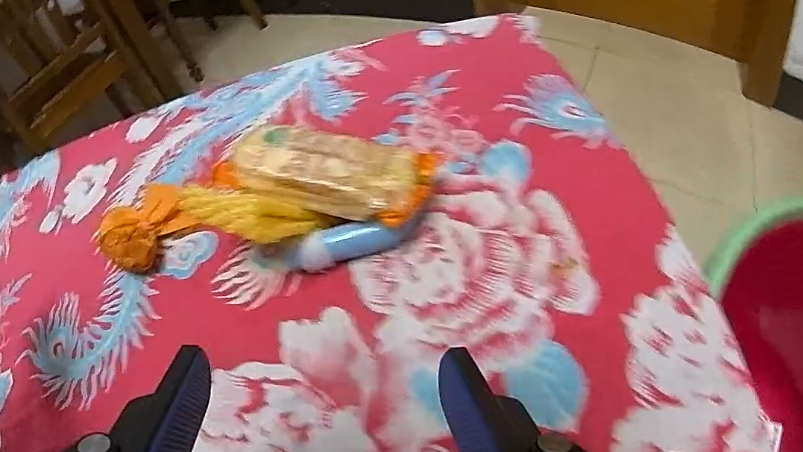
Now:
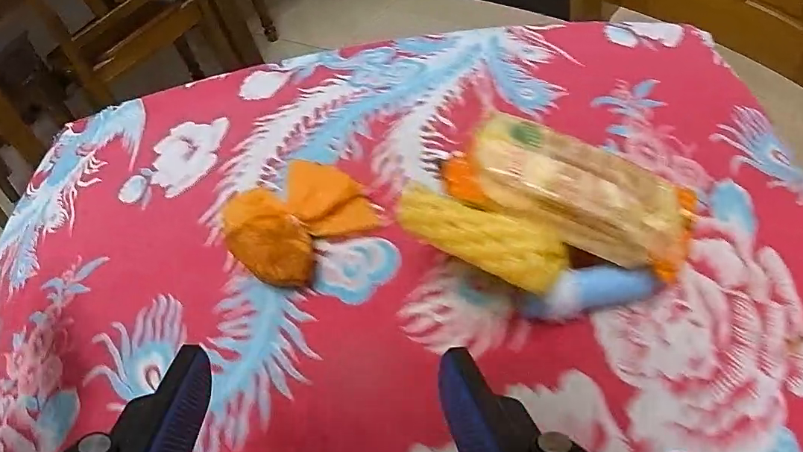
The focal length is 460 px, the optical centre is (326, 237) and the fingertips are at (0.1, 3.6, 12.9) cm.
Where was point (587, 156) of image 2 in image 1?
[323, 143]
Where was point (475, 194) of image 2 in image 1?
[235, 185]
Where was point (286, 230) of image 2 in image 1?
[138, 232]
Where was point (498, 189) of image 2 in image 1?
[249, 178]
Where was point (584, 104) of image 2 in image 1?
[379, 103]
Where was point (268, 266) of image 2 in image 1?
[122, 258]
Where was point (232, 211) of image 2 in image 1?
[104, 224]
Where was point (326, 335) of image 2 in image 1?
[165, 302]
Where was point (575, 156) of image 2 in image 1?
[311, 144]
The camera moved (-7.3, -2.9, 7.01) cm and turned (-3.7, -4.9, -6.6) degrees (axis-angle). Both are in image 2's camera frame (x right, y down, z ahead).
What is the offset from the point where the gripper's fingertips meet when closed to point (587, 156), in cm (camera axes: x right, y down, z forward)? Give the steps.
Same point in image 1: (323, 143)
Lens distortion: too large to triangulate
Depth ≈ 14.8 cm
Right of the camera ≈ 9.6 cm
Down from the camera ≈ -3.0 cm
From the fingertips = (right, down, depth) − fingertips = (9.6, -3.0, 14.8) − (0.1, 3.6, 12.9) = (9.5, -6.6, 1.9) cm
Is that point where the fingertips would close? no
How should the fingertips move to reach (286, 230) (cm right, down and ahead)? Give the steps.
Same point in image 1: (138, 232)
Lens distortion: too large to triangulate
Depth ≈ 20.2 cm
Right of the camera = (x − centre x) × depth / focal length = (286 − 326) × 20.2 / 460 = -1.8 cm
Down from the camera = (y − centre y) × depth / focal length = (230 − 237) × 20.2 / 460 = -0.3 cm
From the fingertips = (right, down, depth) − fingertips = (-1.8, -0.3, 20.2) − (0.1, 3.6, 12.9) = (-1.9, -3.9, 7.3) cm
Is that point where the fingertips would close? no
